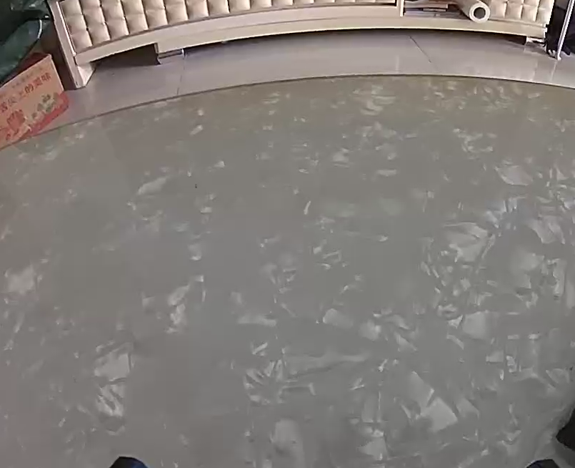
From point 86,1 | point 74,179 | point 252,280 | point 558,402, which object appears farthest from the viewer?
point 86,1

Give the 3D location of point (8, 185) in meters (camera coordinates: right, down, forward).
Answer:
(-0.215, -0.049, 0.290)

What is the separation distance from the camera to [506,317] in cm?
18.1

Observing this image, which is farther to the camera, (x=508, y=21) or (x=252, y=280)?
(x=508, y=21)

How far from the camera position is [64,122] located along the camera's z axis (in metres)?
1.196

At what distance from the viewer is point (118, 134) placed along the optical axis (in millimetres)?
308

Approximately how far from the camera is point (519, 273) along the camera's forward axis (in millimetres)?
197

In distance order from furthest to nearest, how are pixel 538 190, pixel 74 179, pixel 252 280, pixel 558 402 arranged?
pixel 74 179 → pixel 538 190 → pixel 252 280 → pixel 558 402

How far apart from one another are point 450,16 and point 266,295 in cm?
152.1

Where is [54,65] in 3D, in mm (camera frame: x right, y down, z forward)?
(-775, -602, 1246)

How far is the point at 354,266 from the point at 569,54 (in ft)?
5.880

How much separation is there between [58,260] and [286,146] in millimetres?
153

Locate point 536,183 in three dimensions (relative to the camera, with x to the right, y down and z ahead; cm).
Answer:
(15.3, -3.9, 24.3)

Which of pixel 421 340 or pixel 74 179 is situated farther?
pixel 74 179

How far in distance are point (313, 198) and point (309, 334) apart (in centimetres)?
8.4

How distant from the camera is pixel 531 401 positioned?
0.153 metres

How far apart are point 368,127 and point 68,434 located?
250 millimetres

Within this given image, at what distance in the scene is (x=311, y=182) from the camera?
0.820 ft

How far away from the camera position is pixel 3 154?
324mm

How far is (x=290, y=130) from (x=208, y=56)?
1202 mm

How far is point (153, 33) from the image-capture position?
4.202ft

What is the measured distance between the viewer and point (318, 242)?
0.219 m

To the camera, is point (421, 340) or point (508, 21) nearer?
point (421, 340)
